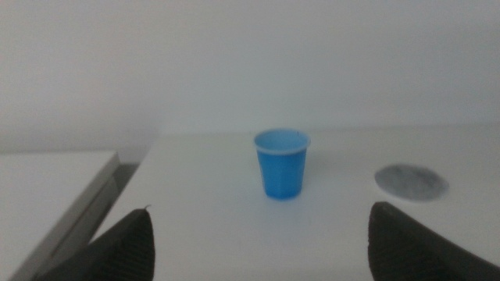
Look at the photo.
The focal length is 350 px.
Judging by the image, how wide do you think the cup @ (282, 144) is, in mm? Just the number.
54
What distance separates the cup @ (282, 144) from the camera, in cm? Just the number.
46.0
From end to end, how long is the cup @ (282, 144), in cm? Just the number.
9.2
